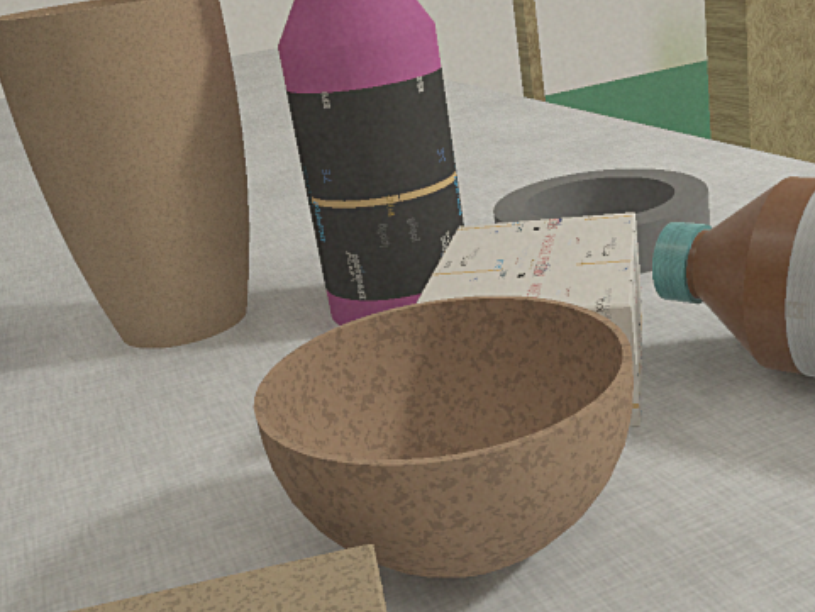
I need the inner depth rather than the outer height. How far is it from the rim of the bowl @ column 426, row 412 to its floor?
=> 0.049 m.
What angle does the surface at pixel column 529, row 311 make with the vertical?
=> 1 degree.
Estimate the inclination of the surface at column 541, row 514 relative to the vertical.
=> 20 degrees.
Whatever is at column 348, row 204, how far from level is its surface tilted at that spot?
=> 90 degrees.
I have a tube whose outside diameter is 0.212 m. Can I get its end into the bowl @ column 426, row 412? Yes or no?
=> No.
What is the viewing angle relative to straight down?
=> 69 degrees.
